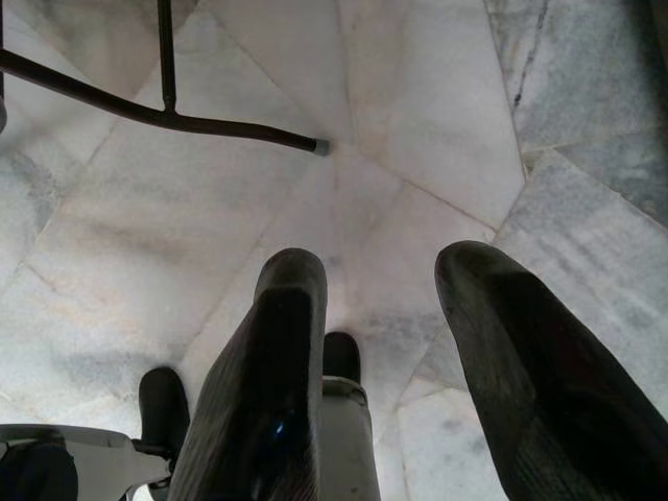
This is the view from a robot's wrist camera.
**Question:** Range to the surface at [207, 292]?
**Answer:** The range from the camera to the surface at [207, 292] is 66.6 centimeters.

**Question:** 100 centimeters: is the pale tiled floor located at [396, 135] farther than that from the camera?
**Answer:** No

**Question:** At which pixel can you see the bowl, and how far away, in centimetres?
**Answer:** I don't see any bowl in this image.

